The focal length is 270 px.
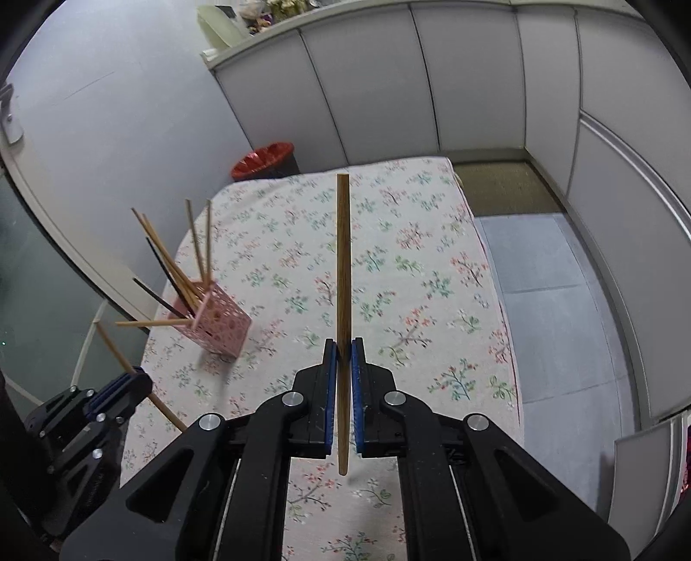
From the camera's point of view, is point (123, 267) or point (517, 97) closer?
point (123, 267)

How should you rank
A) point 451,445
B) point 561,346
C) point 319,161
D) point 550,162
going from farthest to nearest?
point 319,161 > point 550,162 > point 561,346 > point 451,445

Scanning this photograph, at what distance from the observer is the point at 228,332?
1.112 ft

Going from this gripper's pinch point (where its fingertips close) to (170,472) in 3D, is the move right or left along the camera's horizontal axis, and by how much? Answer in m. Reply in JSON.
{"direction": "left", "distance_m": 0.048}

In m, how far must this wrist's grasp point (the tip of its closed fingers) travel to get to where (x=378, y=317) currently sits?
0.204

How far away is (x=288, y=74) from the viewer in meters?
0.759

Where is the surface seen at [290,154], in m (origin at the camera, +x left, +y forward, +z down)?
(0.197, 0.868, -0.461)

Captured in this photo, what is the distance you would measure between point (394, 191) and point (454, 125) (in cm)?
68.4

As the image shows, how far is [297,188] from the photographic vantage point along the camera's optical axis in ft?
1.891

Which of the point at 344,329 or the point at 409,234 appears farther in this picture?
the point at 409,234

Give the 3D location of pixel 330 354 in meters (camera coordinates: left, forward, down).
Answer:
(0.006, 0.109, 0.031)

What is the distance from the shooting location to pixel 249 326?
1.257 feet

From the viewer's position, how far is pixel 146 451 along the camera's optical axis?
274 millimetres

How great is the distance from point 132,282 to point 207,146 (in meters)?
0.611

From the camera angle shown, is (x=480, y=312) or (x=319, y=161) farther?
(x=319, y=161)

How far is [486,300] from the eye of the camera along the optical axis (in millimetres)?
292

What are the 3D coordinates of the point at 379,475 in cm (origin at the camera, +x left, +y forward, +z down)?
(-3.4, 21.0, 19.0)

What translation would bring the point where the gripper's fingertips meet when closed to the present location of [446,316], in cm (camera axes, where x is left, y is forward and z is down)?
(-11.8, 16.9, 0.5)

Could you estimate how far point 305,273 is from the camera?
0.413 metres

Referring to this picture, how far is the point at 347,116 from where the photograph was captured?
2.937 feet

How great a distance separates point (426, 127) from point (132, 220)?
3.447 ft

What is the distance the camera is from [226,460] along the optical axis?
0.197 feet

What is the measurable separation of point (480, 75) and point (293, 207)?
0.859 m

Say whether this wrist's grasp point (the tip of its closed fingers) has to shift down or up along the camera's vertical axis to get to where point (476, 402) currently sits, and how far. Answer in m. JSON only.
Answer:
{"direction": "down", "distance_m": 0.085}

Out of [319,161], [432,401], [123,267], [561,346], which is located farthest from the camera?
[319,161]

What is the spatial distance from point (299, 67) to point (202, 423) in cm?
107.8

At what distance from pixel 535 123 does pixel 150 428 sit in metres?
1.389
